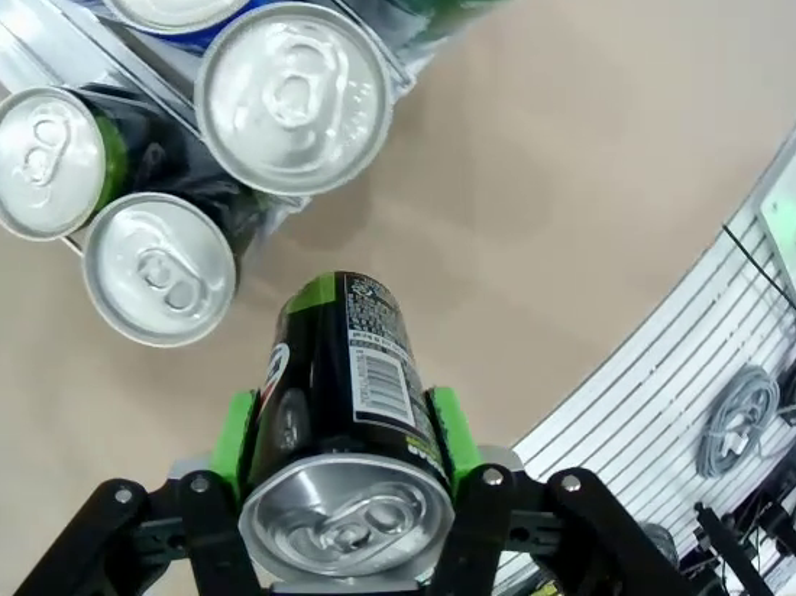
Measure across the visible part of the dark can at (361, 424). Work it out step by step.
Real size ≈ 4.3 cm
Opposite edges: (258, 426), (432, 424)
Size in the image = √((432 - 258)² + (426 - 424)²) = 174 px
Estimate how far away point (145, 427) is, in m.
0.316
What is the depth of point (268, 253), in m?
0.291
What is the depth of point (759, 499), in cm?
54.2
